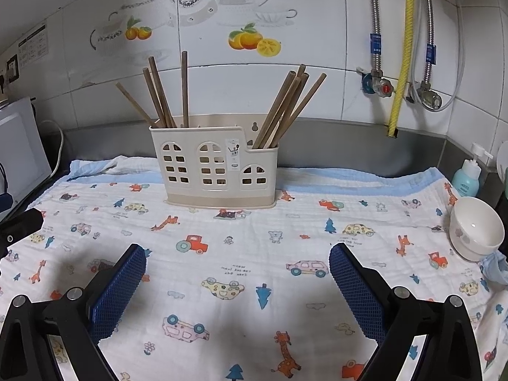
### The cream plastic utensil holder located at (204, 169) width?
7.3 inches

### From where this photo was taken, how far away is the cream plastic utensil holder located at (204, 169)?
13.6 inches

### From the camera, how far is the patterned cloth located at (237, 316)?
8.5 inches

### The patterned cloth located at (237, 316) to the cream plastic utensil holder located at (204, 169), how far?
8.4 inches

